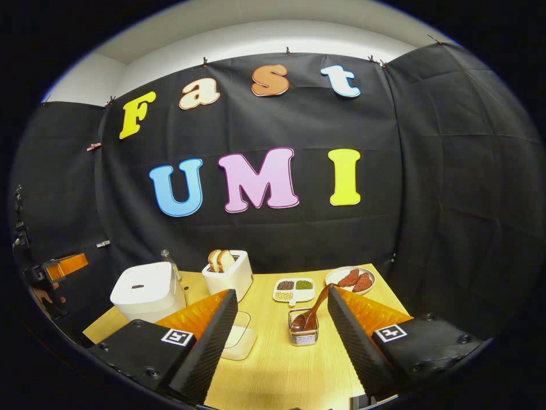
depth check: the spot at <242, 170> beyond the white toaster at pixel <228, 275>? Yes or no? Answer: yes
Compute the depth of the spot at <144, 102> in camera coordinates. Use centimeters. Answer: 77.9 cm
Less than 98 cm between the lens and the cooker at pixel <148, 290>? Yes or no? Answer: yes
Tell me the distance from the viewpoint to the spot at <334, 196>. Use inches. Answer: 33.7 in
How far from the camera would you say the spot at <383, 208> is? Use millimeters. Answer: 845 mm
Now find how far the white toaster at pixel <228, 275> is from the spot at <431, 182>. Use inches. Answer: 39.3 in
